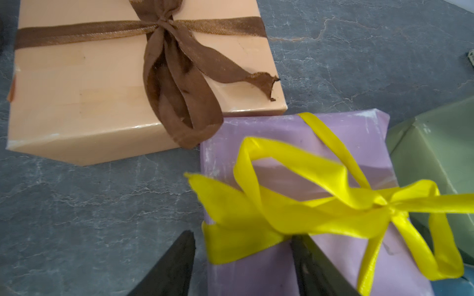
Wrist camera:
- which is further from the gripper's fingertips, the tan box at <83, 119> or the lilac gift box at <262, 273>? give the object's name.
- the tan box
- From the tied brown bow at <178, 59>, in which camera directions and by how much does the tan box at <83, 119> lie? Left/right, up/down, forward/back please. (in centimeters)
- left 5.3 cm; down 4.0 cm; back 1.3 cm
